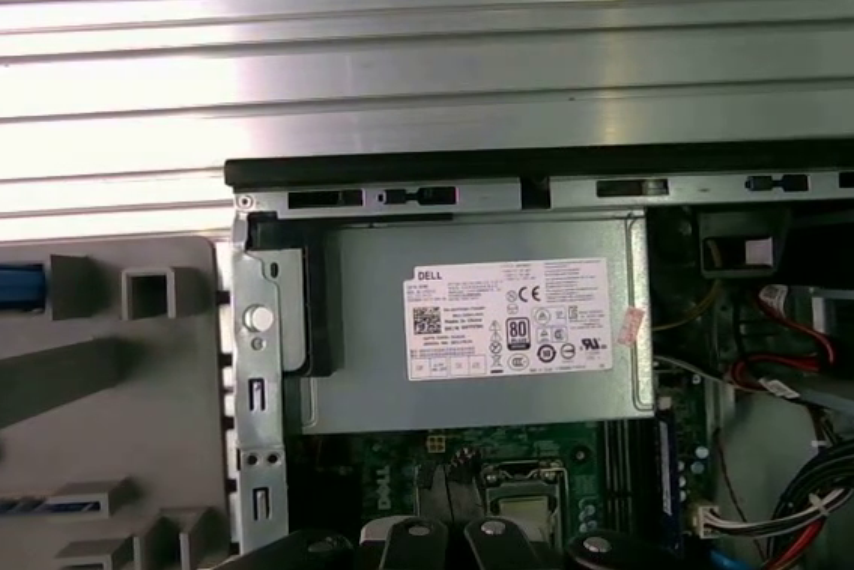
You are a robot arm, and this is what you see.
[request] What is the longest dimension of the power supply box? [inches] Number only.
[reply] 4.5
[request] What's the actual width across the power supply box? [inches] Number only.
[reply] 3.0
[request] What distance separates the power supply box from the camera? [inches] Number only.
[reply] 8.7
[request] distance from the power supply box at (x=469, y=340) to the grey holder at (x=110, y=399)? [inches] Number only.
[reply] 10.2
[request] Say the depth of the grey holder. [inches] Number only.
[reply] 14.4
